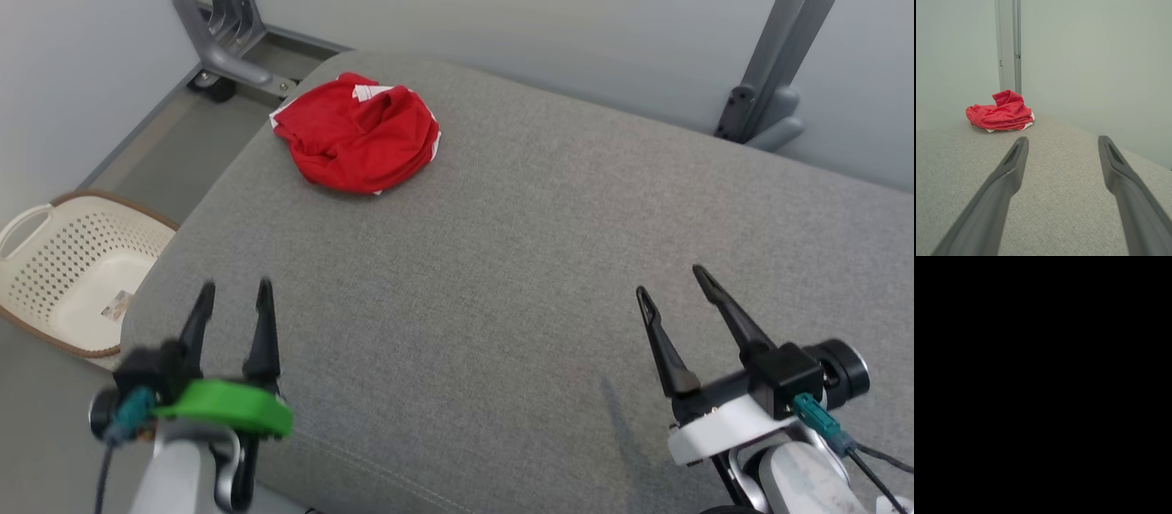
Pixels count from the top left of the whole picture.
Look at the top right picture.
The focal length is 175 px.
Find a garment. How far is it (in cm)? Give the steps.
Position in the image: (1000, 113)
Edge pixels: (978, 127), (1024, 104)
Size in pixels = sqrt((1024 - 978)**2 + (127 - 104)**2) = 51 px
Physical size ~ 12.3 cm
Depth = focal length * physical size / size in pixels = 175 * 12.3 / 51 = 42.2 cm
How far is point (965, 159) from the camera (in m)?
0.329
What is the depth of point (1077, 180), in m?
0.295
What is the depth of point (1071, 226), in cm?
22.1
